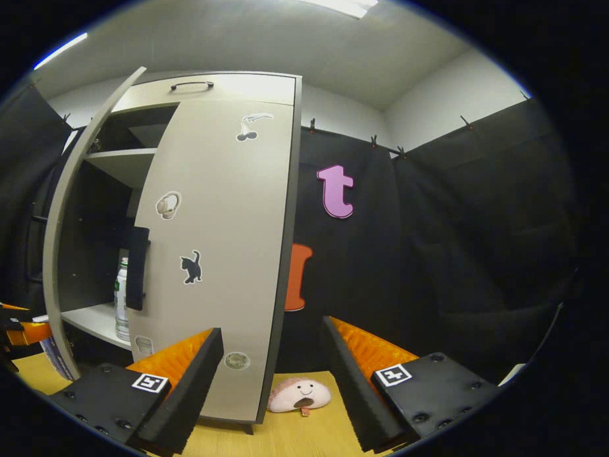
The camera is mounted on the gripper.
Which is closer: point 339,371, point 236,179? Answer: point 339,371
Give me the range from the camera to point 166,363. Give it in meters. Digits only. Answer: 0.070
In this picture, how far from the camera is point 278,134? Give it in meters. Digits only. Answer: 0.351
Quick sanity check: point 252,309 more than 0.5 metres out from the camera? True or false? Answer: False
